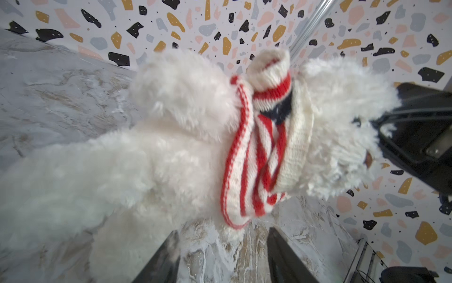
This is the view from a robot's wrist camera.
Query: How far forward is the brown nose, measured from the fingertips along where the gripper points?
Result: 0.038 metres
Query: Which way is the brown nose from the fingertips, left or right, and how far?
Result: 0.108 metres right
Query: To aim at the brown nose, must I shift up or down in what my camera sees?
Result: up
